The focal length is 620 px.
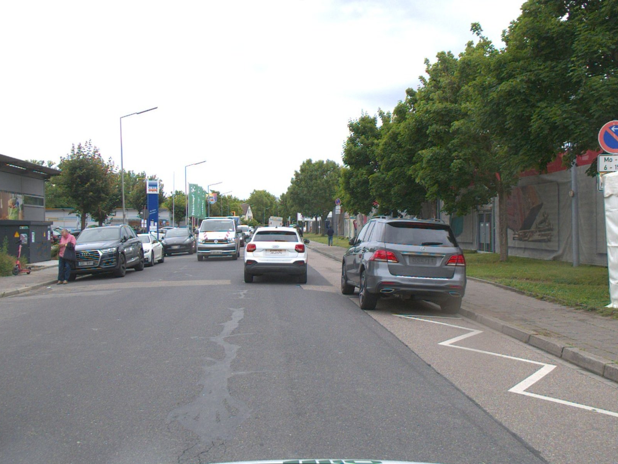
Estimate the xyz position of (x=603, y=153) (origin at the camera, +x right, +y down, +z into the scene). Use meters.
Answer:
(5.41, -1.37, 11.54)

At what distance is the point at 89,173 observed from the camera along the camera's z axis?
121 feet

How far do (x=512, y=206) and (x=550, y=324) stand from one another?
19089 millimetres

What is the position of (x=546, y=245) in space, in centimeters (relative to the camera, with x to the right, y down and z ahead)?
(956, 51, 2528)

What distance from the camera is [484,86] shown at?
16.9m

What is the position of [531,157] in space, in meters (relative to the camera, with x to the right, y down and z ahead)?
(5.55, -1.76, 15.63)

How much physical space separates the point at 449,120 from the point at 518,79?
334 inches

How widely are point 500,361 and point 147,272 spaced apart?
54.8 feet

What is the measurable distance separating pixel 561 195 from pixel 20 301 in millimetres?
19129

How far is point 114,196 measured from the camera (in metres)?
46.7

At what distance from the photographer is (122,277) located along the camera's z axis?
20.1 meters

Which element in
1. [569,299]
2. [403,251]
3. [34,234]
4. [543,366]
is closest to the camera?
[543,366]

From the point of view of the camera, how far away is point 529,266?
21.2 metres

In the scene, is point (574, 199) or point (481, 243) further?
point (481, 243)

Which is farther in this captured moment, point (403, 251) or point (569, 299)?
point (569, 299)

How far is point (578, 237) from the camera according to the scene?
21573mm

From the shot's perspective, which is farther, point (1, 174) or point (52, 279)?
point (1, 174)

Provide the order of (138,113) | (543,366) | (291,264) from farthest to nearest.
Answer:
(138,113)
(291,264)
(543,366)

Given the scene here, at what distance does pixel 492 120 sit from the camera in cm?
1702

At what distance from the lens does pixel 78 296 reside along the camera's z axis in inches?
573

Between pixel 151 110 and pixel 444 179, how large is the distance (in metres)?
22.8

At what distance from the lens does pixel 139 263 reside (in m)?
23.3

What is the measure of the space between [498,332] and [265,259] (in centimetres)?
782
